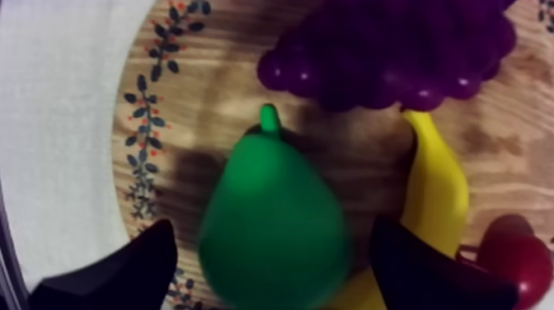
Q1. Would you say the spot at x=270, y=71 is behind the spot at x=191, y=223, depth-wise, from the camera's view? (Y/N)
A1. N

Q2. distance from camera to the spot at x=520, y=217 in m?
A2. 0.154 m

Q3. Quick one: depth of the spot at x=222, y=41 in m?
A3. 0.145 m

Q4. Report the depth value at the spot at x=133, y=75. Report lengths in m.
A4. 0.147 m

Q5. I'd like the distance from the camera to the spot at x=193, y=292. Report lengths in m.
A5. 0.168 m

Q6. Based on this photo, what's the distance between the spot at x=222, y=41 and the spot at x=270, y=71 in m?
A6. 0.034 m

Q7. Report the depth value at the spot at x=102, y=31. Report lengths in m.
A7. 0.150 m

